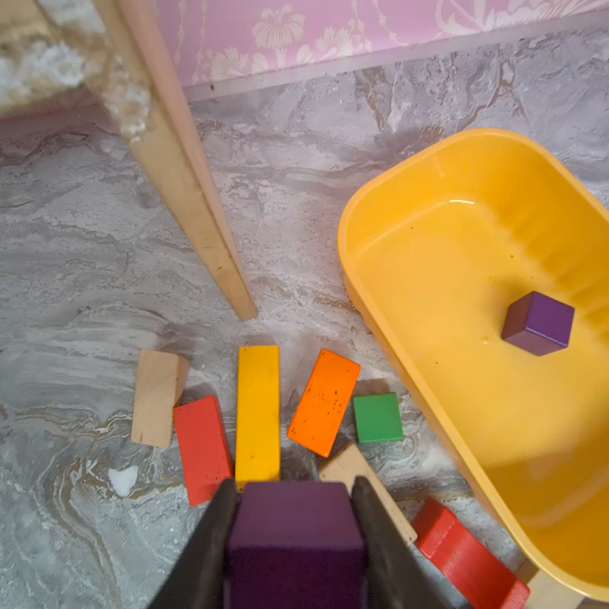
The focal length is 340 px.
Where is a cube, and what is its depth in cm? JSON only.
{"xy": [538, 322], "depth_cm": 22.8}
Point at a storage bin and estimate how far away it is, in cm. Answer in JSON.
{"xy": [471, 253], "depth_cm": 27.8}
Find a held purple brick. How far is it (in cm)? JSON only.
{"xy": [294, 537], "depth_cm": 7.3}
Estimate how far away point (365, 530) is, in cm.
7.6
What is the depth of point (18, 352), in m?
0.271
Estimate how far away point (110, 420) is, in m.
0.252
